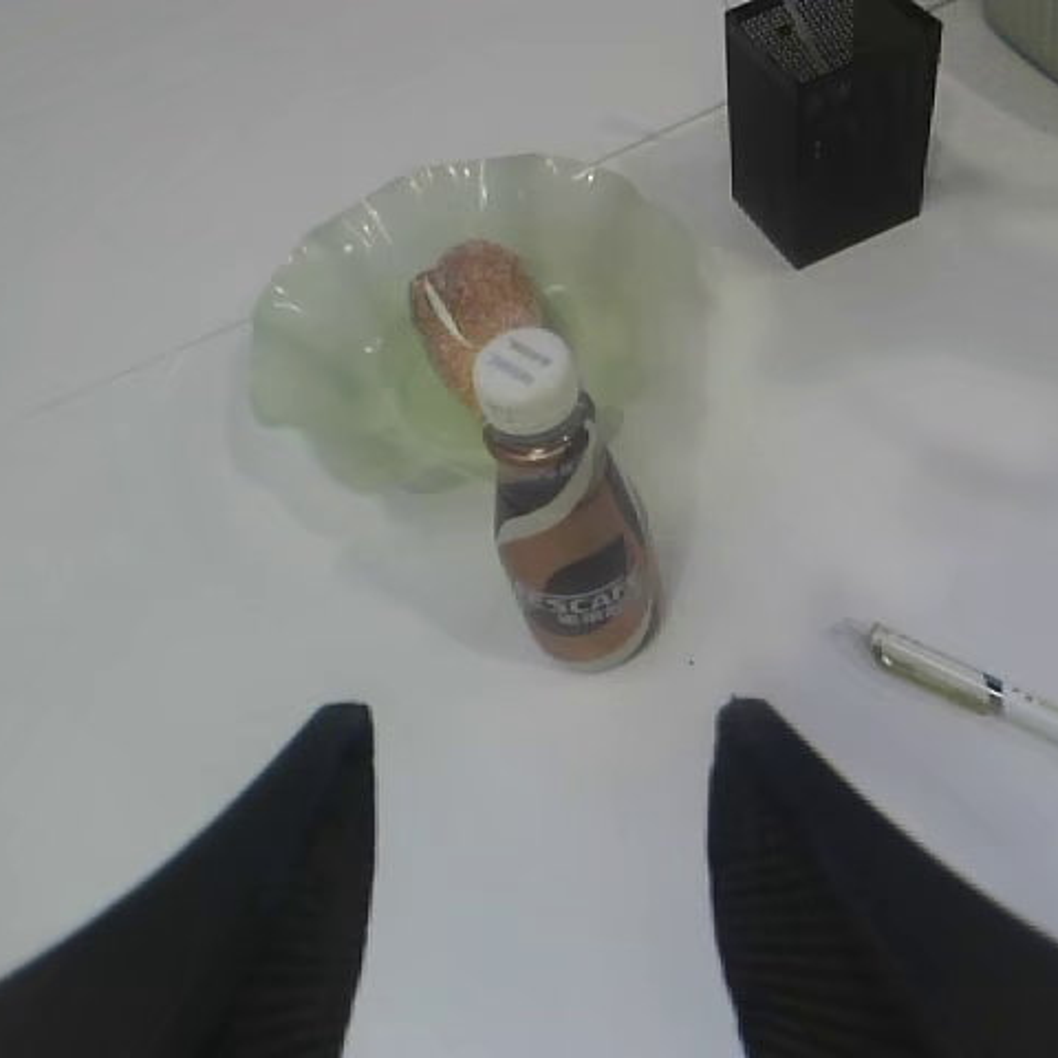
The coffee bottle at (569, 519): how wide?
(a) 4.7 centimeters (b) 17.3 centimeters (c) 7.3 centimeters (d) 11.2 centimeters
a
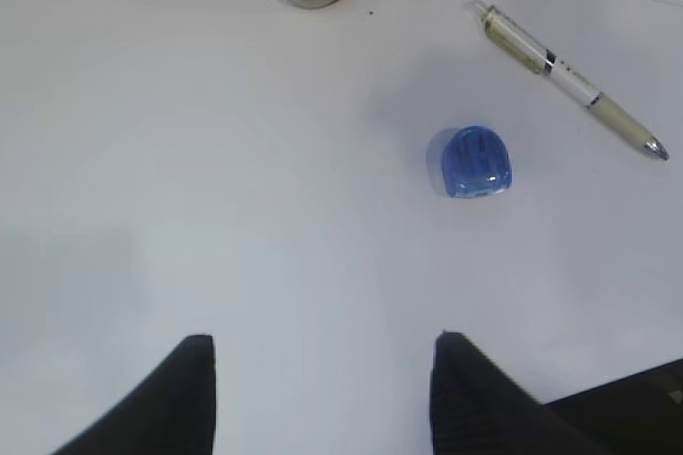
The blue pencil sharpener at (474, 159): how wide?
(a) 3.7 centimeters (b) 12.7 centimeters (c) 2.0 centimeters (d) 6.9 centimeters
a
